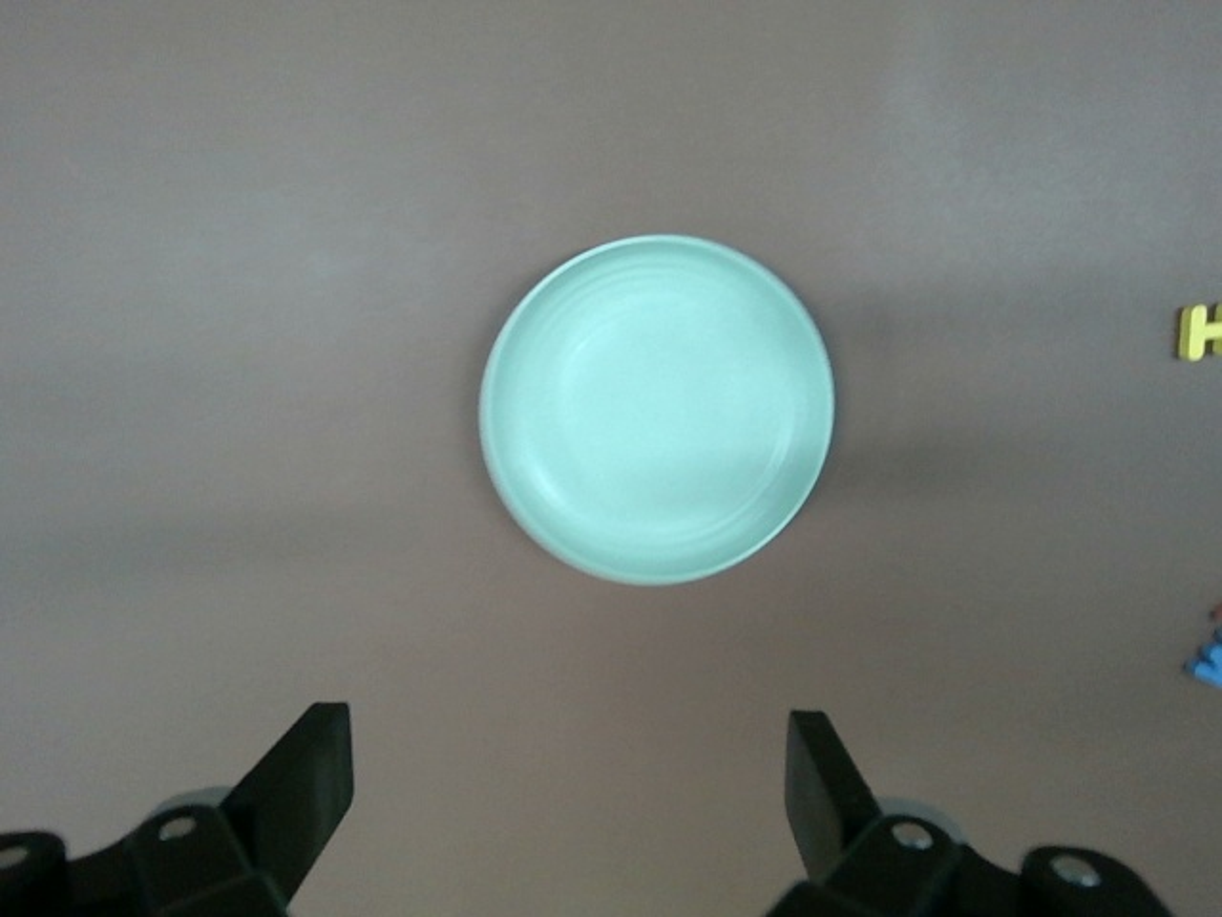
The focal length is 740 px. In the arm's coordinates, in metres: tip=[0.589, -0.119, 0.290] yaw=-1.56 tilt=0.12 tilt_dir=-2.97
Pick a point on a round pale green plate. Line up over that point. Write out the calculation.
Round pale green plate: at (655, 400)
Spot straight below the gripper: (590, 470)
Error right in the image ≈ 0.040 m
Error up in the image ≈ 0.042 m
Image right, in the arm's axes = (cos(yaw), sin(yaw)) = (cos(-1.56), sin(-1.56)) = (0.011, -1.000)
Image up, in the arm's axes = (-sin(yaw), cos(yaw)) = (1.000, 0.011)
Move = error right × image right + error up × image up = 0.040 × (0.011, -1.000) + 0.042 × (1.000, 0.011) = (0.042, -0.040) m
Target = tip + move = (0.589, -0.119) + (0.042, -0.040) = (0.631, -0.159) m
Length of the move = √(0.042² + (-0.040)²) = 0.058 m
Lined up before the move (within 0.02 m)? 0.058 ≥ 0.02, so no
